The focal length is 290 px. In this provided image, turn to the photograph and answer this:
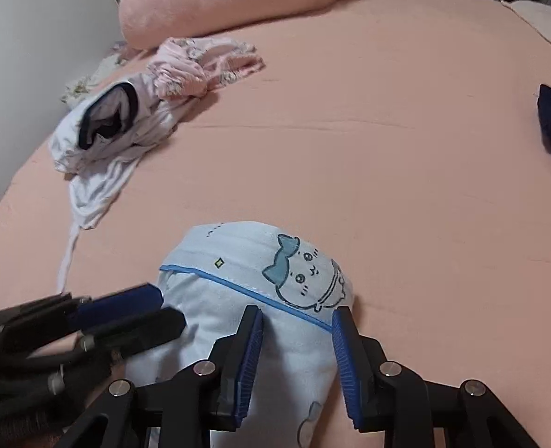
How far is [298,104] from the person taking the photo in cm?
31.6

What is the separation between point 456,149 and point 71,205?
0.49 metres

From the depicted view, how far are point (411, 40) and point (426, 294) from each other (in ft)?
1.48

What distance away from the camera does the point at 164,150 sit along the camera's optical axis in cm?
34.5

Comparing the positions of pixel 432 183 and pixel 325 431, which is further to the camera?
pixel 432 183

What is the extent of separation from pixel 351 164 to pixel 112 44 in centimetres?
255.3

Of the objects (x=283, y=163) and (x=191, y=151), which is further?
(x=191, y=151)

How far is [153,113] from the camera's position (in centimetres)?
35.2

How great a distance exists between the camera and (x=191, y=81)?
1.175 ft

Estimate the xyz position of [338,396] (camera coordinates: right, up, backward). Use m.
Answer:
(0.032, -0.090, -0.128)

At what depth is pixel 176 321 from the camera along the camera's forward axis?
0.410 feet

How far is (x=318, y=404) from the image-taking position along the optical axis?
0.11 m

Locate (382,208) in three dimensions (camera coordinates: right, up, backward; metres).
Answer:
(0.075, 0.012, -0.194)

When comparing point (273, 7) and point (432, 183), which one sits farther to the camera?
point (273, 7)

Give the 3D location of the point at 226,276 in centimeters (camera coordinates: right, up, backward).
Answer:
(-2.4, -2.5, -13.5)

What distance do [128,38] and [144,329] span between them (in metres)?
1.18

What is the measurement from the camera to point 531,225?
14.4 cm

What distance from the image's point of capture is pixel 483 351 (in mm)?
114

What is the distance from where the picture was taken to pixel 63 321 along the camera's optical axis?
12.5cm

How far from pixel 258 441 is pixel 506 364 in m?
0.14

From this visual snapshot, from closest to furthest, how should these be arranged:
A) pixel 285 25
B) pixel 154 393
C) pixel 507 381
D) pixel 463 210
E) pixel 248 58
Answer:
pixel 154 393, pixel 507 381, pixel 463 210, pixel 248 58, pixel 285 25

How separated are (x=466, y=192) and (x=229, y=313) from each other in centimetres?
18.4

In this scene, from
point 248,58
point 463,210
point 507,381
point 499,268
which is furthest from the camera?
point 248,58
